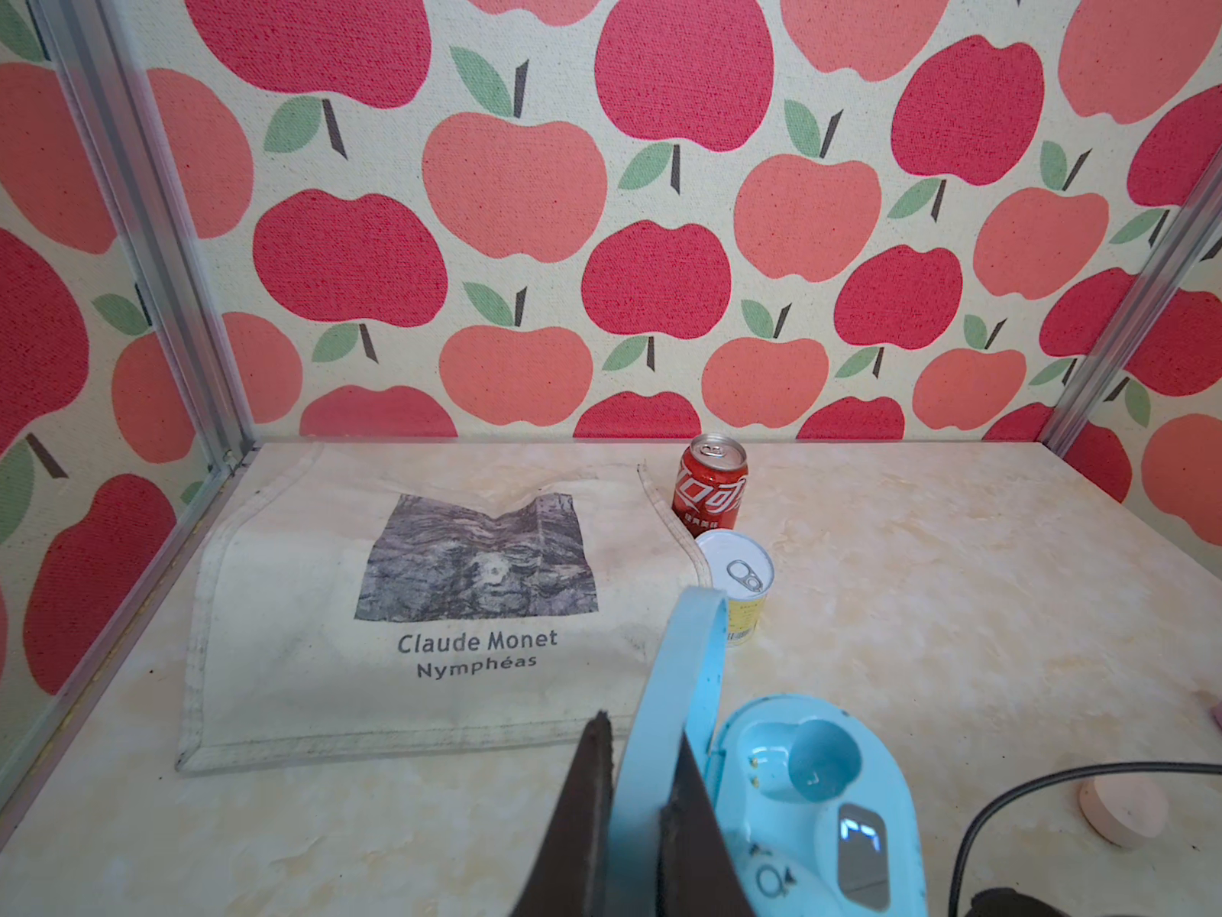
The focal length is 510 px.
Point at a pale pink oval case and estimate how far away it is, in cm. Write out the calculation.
Pixel: (1123, 808)
Opposite edges: (1087, 821), (1165, 796)
Size in pixels = √((1165 − 1087)² + (821 − 796)²) = 82 px
Physical size ≈ 5.9 cm
Depth = focal length × physical size / size in pixels = 510 × 5.9 / 82 = 36.7 cm
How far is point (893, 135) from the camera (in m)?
0.587
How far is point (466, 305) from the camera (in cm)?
59.0
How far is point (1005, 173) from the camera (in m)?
0.631
